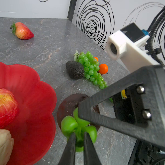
Does the dark avocado located at (75, 69) measure wider than 100 mm across? Write 1 for yes and 0 for no.
=> 0
